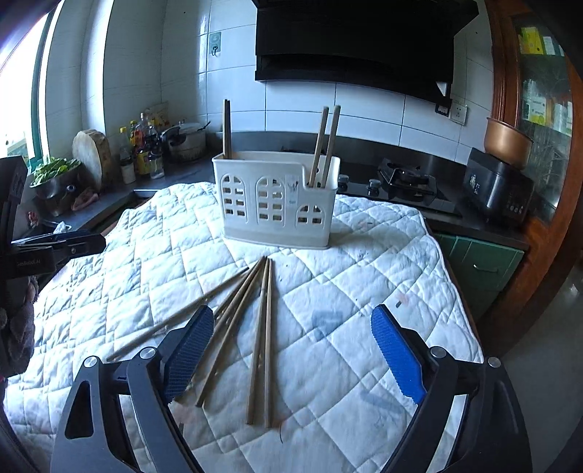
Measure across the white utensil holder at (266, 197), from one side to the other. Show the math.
True size ≈ 15.8 cm
Edges: (268, 244), (277, 152)
Size in pixels = √((277 - 268)² + (244 - 152)²) = 92 px
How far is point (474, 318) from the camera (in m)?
0.73
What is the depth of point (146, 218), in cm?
45.1
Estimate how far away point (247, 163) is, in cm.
30.4
